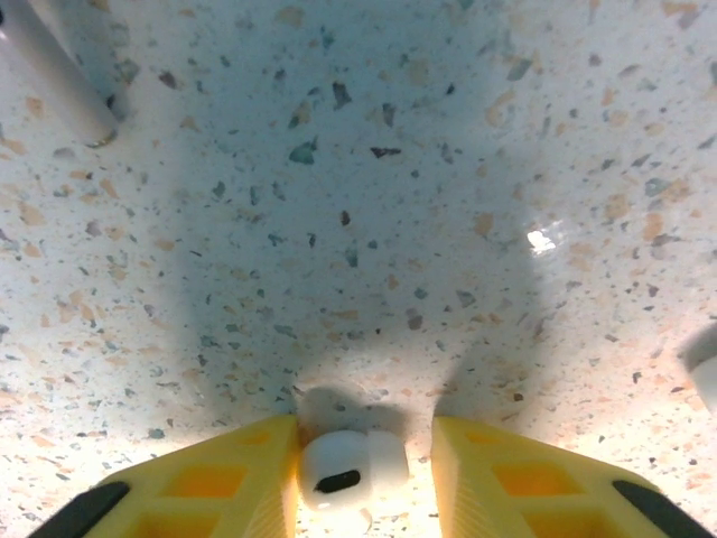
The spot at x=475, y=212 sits 3 inches from the camera.
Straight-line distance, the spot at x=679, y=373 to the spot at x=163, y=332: 4 inches.
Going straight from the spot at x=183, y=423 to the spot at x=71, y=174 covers 2 inches.
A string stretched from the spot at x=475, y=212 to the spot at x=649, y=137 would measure 1 inch.
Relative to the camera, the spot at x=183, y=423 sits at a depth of 4 inches.
